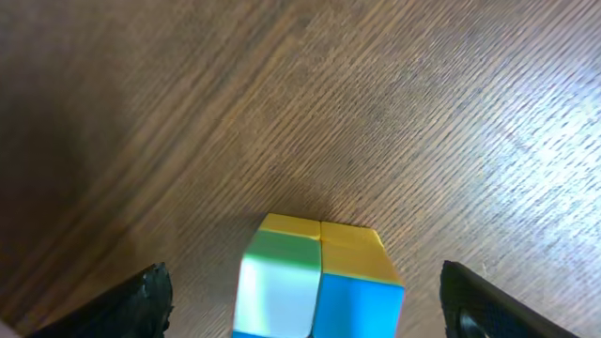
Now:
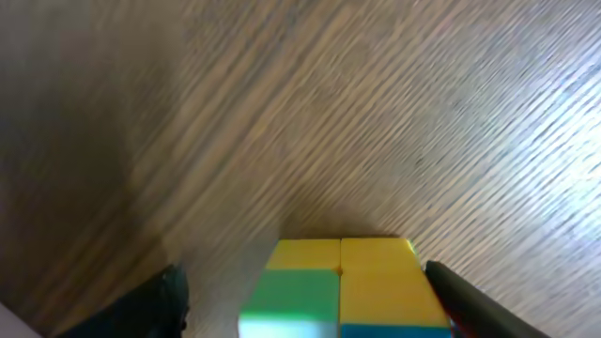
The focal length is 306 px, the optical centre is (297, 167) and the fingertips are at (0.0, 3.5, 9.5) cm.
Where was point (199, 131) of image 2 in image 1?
[168, 134]
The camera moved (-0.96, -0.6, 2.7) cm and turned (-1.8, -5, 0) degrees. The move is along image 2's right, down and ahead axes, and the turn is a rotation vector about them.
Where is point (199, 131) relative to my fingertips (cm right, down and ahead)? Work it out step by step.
Same point in image 1: (168, 134)
Lens distortion: small
With the camera's turn undone = (168, 134) rotated by (1.8, 5, 0) degrees = (198, 125)
Shift in y = 125 − 131 = -6 px, too small to triangulate
Depth ≈ 11.8 cm
Right of the camera = (x − centre x) × depth ÷ focal length = (199 − 297) × 11.8 ÷ 306 = -3.8 cm
Down from the camera = (y − centre y) × depth ÷ focal length = (131 − 167) × 11.8 ÷ 306 = -1.4 cm
Offset = (right, down, depth) − fingertips = (-3.8, -1.4, 11.8) − (0.0, 3.5, 9.5) = (-3.8, -4.9, 2.3) cm
Between the fingers? no
